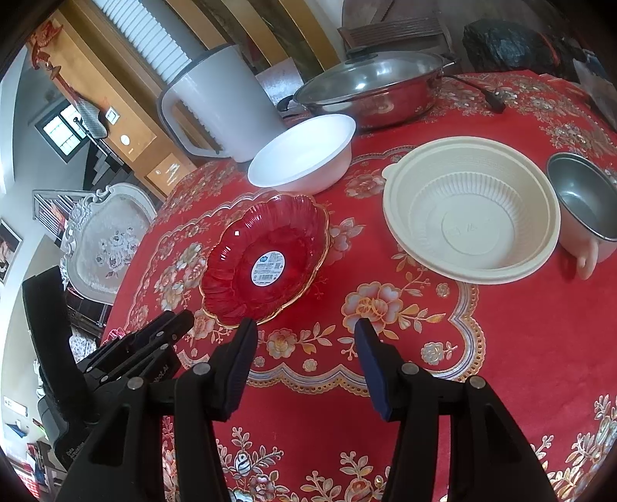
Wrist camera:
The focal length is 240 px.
Looking at this photo, would you say the point at (146, 359) is nearer to the camera than the point at (453, 175)? True or false?

true

Looking at this photo, would you say the point at (395, 191) is nearer to the camera than the point at (223, 203)? True or false?

true

Looking at this photo, would you say the point at (416, 218) is nearer to the camera than the point at (384, 366)? True or false?

false

How far into the scene is the point at (499, 177), counting from the camera? A rough figure will do. Write numbers in words.

fifteen centimetres

Compute the norm of the vector from the point at (416, 218) to the point at (384, 366). A rough figure will do. Write numbers in words.

fifteen centimetres

